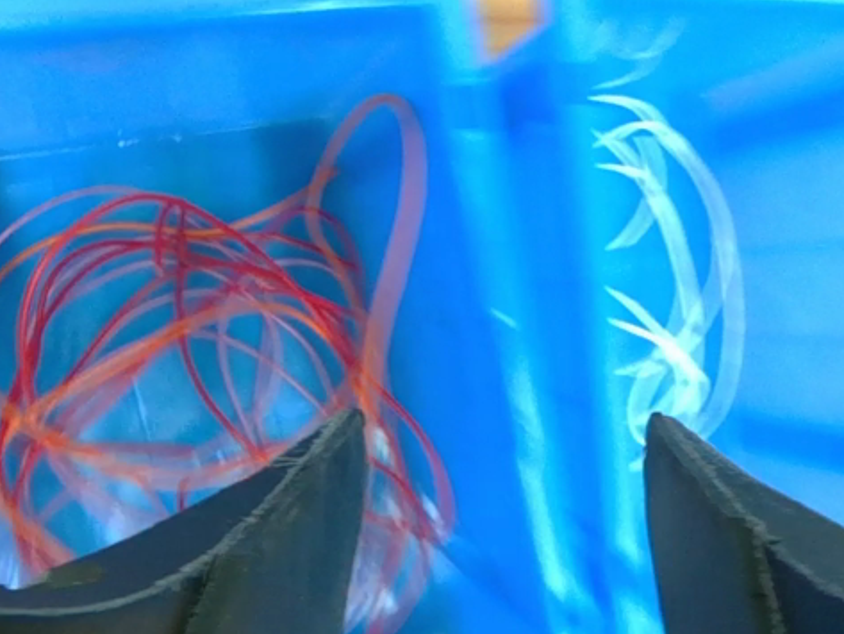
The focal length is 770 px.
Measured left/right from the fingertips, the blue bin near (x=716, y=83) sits 8.7 cm to the right.
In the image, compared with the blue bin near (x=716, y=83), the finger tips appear lower.
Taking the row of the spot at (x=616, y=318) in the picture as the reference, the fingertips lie below it.
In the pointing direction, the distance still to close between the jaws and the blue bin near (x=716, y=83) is 21.2 cm.
